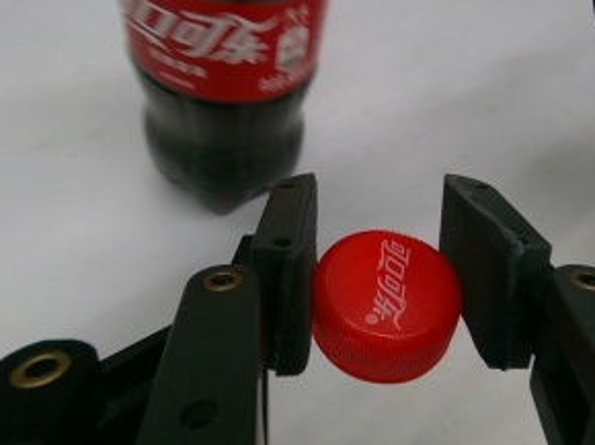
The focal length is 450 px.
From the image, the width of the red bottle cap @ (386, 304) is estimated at 29 mm.
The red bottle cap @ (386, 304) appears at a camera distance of 86 mm.
